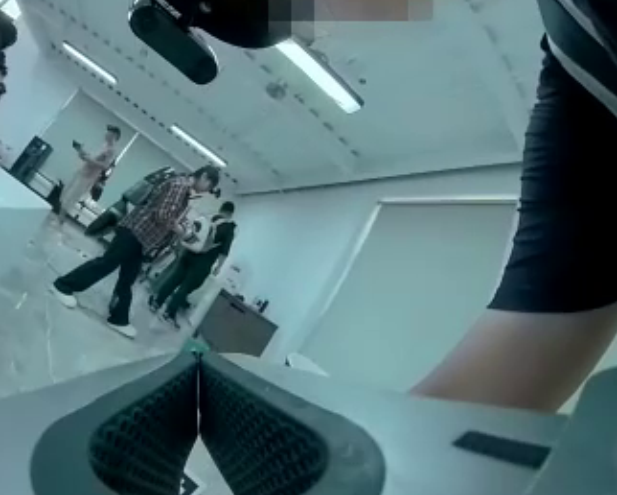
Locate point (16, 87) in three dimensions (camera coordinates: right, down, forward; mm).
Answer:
(-4958, -2901, 2894)

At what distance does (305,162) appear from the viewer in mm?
4293

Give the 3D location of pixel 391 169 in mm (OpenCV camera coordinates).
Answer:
(943, -829, 3293)

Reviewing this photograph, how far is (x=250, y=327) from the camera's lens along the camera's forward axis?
3.12 meters

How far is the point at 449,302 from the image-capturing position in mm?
2440

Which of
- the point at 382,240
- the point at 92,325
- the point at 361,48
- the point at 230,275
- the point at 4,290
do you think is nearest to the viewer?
the point at 4,290

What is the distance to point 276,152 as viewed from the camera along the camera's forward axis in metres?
4.40

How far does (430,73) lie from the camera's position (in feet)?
6.99

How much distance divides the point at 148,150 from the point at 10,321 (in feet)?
13.75

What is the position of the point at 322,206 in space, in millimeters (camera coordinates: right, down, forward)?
(206, -558, 4089)

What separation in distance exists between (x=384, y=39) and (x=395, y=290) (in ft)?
6.86

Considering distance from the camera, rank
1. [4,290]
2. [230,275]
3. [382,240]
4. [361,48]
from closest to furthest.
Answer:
1. [4,290]
2. [361,48]
3. [382,240]
4. [230,275]

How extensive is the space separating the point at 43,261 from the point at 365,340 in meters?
3.06

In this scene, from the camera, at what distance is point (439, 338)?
7.659 feet

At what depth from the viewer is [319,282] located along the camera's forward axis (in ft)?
11.06

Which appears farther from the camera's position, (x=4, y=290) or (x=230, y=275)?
(x=230, y=275)

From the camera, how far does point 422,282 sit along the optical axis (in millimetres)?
2682

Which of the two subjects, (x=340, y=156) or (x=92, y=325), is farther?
(x=340, y=156)

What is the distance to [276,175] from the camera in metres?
5.08

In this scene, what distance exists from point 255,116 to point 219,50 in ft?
4.13

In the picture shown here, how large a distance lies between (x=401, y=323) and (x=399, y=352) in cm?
24.8

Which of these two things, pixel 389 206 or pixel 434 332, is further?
pixel 389 206

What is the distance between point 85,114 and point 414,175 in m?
5.20
